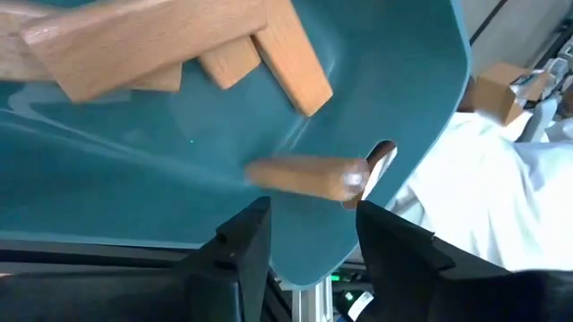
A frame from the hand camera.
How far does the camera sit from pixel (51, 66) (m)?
~0.090 metres
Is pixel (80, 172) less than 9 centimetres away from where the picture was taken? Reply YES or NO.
NO
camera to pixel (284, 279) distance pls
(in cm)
~14.6 centimetres
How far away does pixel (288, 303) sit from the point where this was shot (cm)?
~16.9 centimetres
